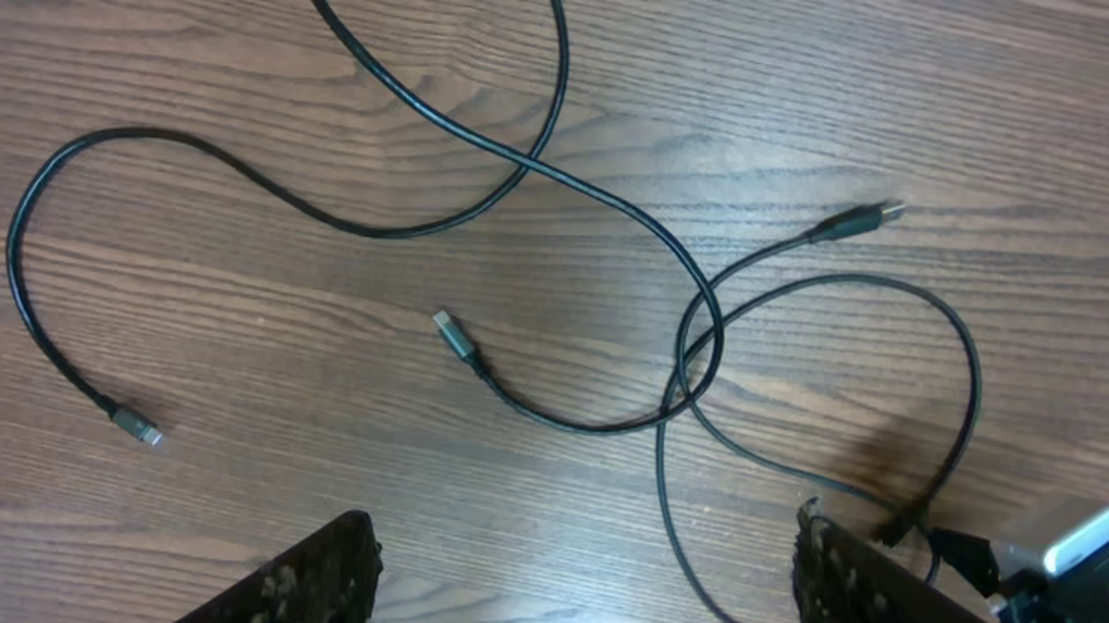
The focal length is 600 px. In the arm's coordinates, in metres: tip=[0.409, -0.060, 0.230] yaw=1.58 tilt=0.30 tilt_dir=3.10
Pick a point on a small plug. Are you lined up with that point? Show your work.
Small plug: pixel (137, 425)
Where the gripper would land: (581, 325)
Offset right in the picture ≈ -0.253 m
Offset up in the picture ≈ -0.060 m
Picture right, in the arm's axes = (cos(yaw), sin(yaw)) = (cos(1.58), sin(1.58)) = (-0.009, 1.000)
Picture up, in the arm's axes = (-sin(yaw), cos(yaw)) = (-1.000, -0.009)
Move = offset right × picture right + offset up × picture up = -0.253 × (-0.009, 1.000) + (-0.060) × (-1.000, -0.009) = (0.062, -0.252) m
Goal = tip + move = (0.409, -0.060) + (0.062, -0.252) = (0.471, -0.312) m
Distance to move = √(0.062² + (-0.252)²) = 0.260 m
Lined up (within 0.02 m)? 0.260 ≥ 0.02, so no
